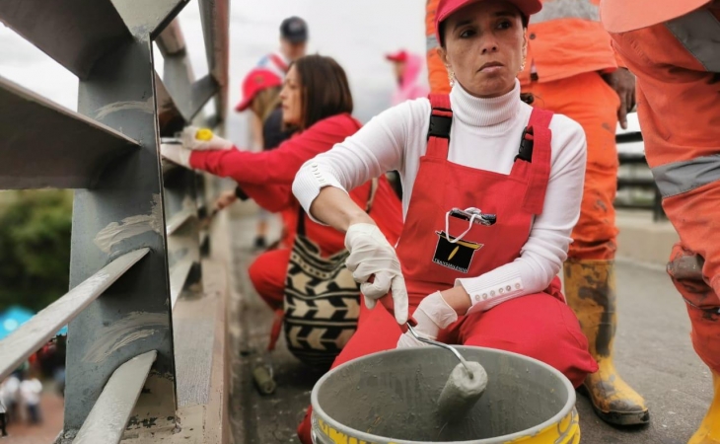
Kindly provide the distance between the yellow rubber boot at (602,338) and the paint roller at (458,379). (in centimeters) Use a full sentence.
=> From the yellow rubber boot at (602,338) to the paint roller at (458,379) it is 93 centimetres.
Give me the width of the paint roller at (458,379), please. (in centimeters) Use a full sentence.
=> The paint roller at (458,379) is approximately 10 centimetres in width.
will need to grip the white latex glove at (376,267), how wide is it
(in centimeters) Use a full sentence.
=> A grasp on the white latex glove at (376,267) requires a jaw opening of about 9 centimetres.
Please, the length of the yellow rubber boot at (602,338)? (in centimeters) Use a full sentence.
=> The span of the yellow rubber boot at (602,338) along its longest direction is 42 centimetres.
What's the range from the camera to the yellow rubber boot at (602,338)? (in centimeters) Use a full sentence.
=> The camera is separated from the yellow rubber boot at (602,338) by 251 centimetres.
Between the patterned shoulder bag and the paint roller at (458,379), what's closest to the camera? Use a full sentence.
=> Of the patterned shoulder bag and the paint roller at (458,379), the camera is closer to the paint roller.
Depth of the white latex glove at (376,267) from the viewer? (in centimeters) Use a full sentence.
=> The camera is separated from the white latex glove at (376,267) by 185 centimetres.
